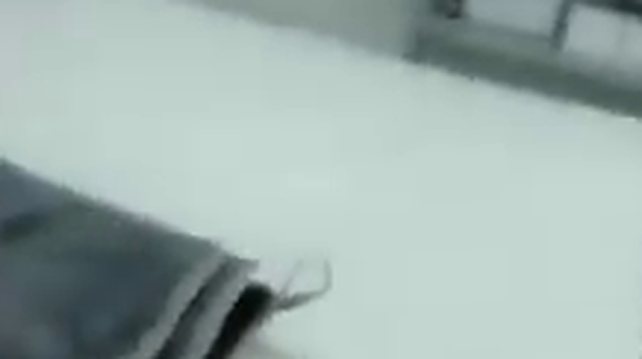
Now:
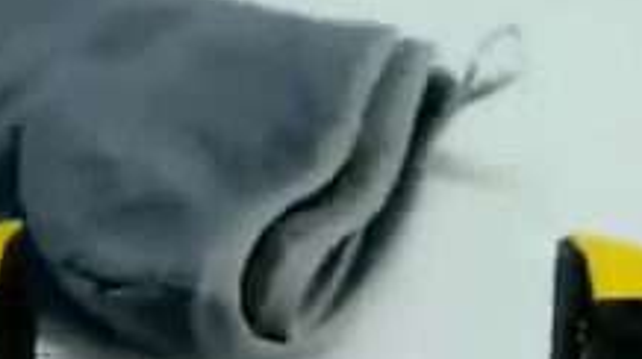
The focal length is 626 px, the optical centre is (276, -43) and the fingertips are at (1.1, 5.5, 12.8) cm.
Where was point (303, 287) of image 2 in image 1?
out of view
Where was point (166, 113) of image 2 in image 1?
[36, 295]
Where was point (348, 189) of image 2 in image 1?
out of view
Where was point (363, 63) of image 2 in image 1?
[190, 277]
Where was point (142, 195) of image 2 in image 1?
[7, 355]
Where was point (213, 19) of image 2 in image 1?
[87, 224]
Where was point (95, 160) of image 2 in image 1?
out of view
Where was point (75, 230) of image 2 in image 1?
out of view
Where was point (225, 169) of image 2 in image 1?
[70, 345]
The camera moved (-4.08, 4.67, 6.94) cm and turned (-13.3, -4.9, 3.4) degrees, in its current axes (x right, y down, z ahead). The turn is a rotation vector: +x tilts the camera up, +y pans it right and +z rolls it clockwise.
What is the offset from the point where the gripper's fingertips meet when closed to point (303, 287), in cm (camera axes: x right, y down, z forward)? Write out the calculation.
In image 1: out of view, so can't triangulate
Depth ~ 12.5 cm
Right of the camera ~ 0.6 cm
Down from the camera ~ 7.3 cm
From the fingertips = (right, down, depth) - fingertips = (0.6, 7.3, 12.5) - (1.1, 5.5, 12.8) = (-0.5, 1.8, -0.3) cm
Between the fingers? maybe
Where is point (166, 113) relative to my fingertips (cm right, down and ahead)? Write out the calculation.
In image 1: (36, 295)
Lens distortion: too large to triangulate
Depth ~ 19.4 cm
Right of the camera ~ -3.5 cm
Down from the camera ~ 5.0 cm
From the fingertips = (right, down, depth) - fingertips = (-3.5, 5.0, 19.4) - (1.1, 5.5, 12.8) = (-4.6, -0.5, 6.6) cm
Between the fingers? no
